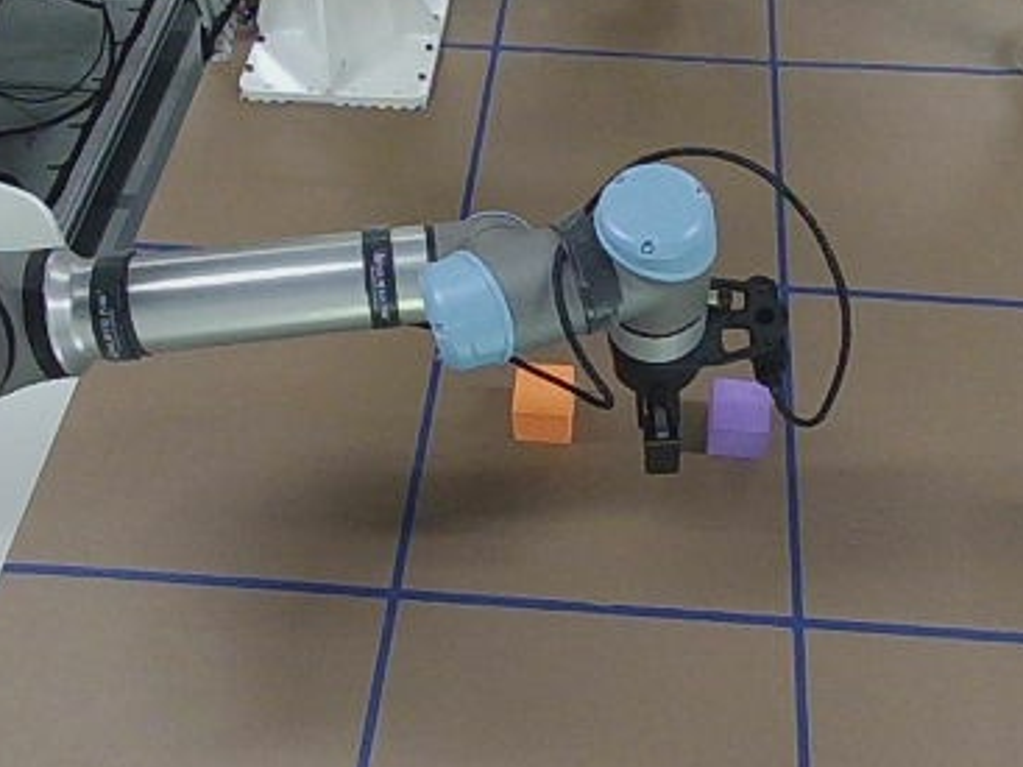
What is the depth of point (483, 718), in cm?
95.4
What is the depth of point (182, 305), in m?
0.729
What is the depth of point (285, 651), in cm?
98.8
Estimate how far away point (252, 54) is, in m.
1.451
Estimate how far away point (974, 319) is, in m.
1.211
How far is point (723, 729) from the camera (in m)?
0.950
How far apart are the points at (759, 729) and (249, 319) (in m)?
0.591
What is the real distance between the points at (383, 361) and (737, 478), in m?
0.417
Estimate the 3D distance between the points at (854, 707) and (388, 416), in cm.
56.0
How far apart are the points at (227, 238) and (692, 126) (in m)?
0.620
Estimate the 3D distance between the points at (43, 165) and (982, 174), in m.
1.993
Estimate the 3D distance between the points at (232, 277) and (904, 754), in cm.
71.8
